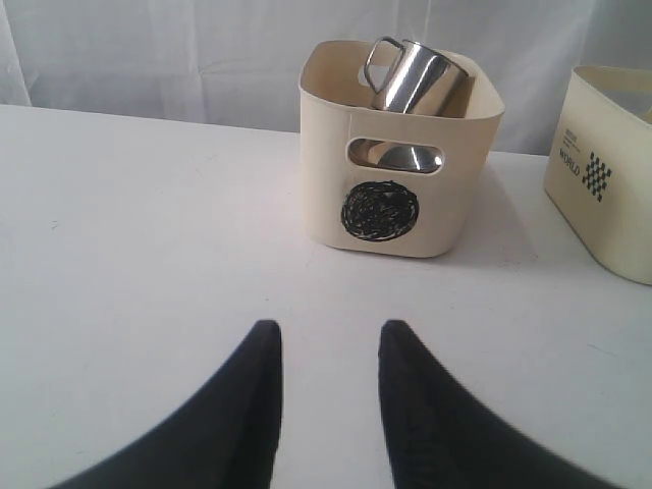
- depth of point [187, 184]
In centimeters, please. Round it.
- 56 centimeters.
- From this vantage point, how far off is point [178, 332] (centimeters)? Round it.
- 37 centimeters.
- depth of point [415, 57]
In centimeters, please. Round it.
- 52 centimeters.
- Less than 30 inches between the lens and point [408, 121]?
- Yes.
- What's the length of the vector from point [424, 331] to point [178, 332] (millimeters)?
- 186 millimeters.
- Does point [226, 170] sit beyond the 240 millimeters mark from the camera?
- Yes.
